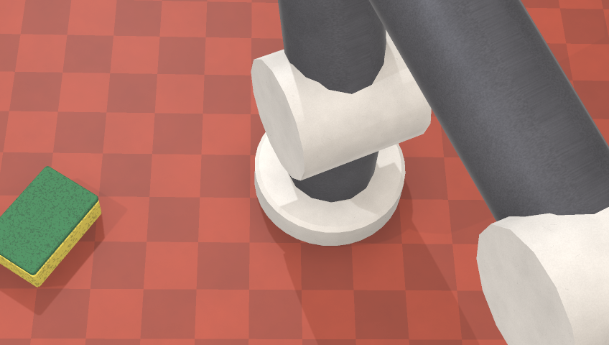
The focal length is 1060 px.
> distance camera point (255, 130)
A) 1057 millimeters
B) 314 millimeters
C) 576 millimeters
A) 1057 millimeters
> Give me the depth of the sponge at (45, 225).
A) 259 millimeters
B) 957 millimeters
C) 619 millimeters
D) 401 millimeters
B) 957 millimeters
> What depth would a depth sensor at the camera report for point (317, 217)?
A) 1705 millimeters
B) 972 millimeters
C) 554 millimeters
B) 972 millimeters
